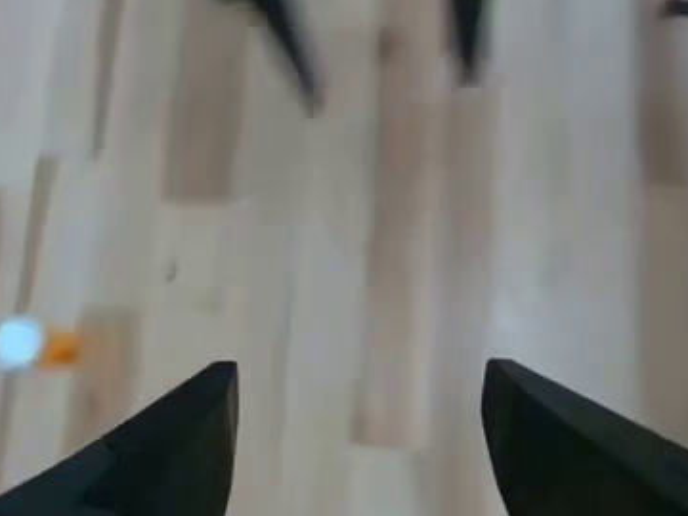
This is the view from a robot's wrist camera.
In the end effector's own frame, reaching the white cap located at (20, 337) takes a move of 16 cm left, 9 cm down and 20 cm forward.
